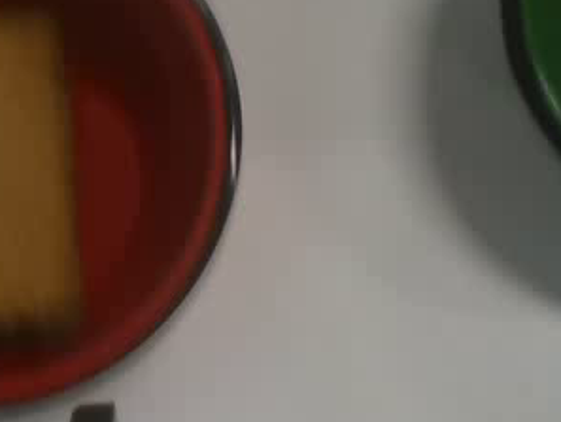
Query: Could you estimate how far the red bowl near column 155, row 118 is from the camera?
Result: Maybe 380 mm.
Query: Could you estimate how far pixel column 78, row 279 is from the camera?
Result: Maybe 365 mm.
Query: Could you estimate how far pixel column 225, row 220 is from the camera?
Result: Maybe 359 mm.
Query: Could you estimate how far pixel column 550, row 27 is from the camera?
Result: Maybe 353 mm.
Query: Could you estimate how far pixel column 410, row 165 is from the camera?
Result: Maybe 384 mm.
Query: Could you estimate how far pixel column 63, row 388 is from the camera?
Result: Maybe 344 mm.
